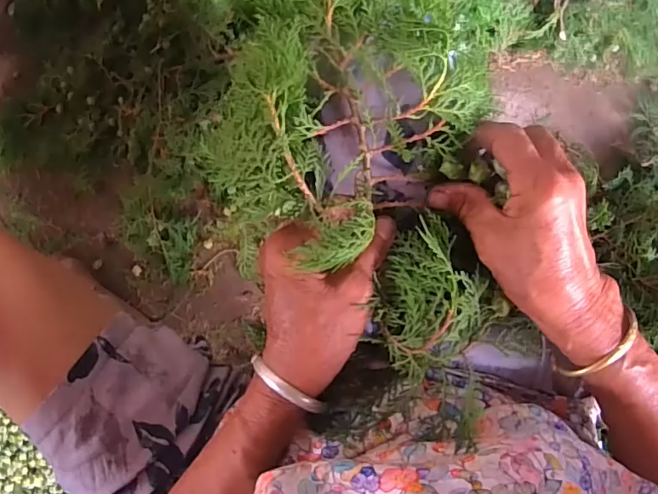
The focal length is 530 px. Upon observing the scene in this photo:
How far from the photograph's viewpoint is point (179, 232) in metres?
0.739

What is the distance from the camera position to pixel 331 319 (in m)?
0.291

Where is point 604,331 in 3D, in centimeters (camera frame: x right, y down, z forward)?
(16.0, 5.2, 27.4)

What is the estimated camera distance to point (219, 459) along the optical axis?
29.8 cm

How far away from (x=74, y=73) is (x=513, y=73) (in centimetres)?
68.1

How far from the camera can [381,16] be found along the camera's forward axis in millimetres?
290

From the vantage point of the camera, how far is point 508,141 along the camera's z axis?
0.275m

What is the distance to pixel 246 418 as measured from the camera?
29.5 centimetres

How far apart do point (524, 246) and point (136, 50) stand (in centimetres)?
67.0

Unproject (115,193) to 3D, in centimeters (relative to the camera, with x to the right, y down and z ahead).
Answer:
(-32.7, -7.8, 75.2)

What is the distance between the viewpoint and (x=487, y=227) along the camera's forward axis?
0.958ft

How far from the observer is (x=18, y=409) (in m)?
0.327

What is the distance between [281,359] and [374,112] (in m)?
0.155

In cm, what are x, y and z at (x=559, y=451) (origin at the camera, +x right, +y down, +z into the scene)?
(12.5, 11.5, 25.2)

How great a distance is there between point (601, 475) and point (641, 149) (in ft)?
2.164

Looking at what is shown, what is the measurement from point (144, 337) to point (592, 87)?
0.753m

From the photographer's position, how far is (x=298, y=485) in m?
0.268
